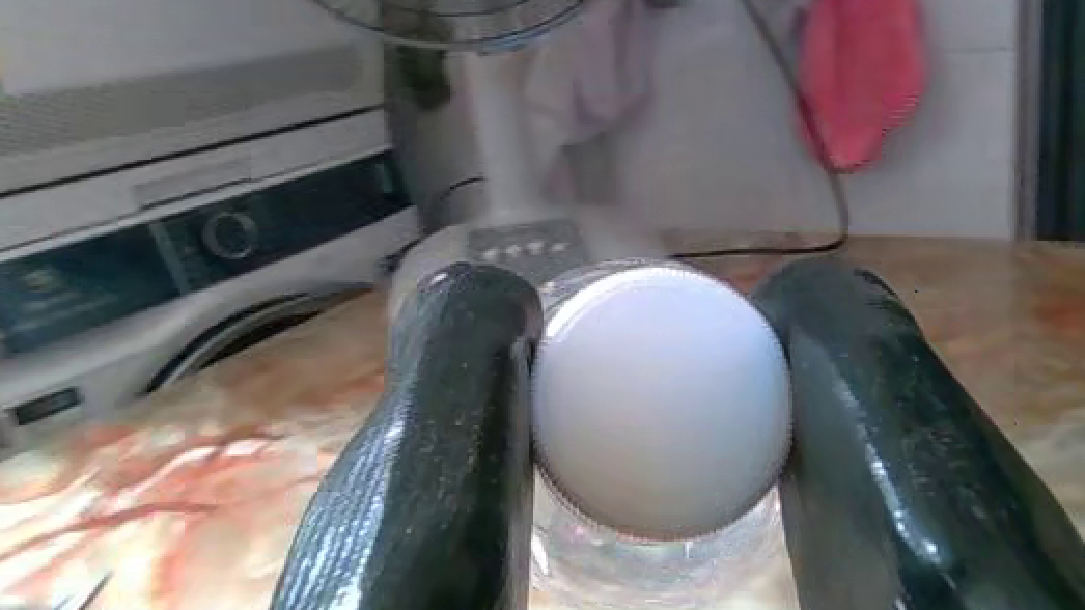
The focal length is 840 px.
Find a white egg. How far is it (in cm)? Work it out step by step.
Position in the image: (658, 372)
Edges: (660, 266), (660, 538)
Apparent size = 538 - 266 = 272 px
Physical size ≈ 2.8 cm
Depth = focal length · physical size / apparent size = 840 · 2.8 / 272 = 8.6 cm
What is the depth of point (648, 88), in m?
0.96
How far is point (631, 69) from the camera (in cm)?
95.0
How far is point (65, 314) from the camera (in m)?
0.77
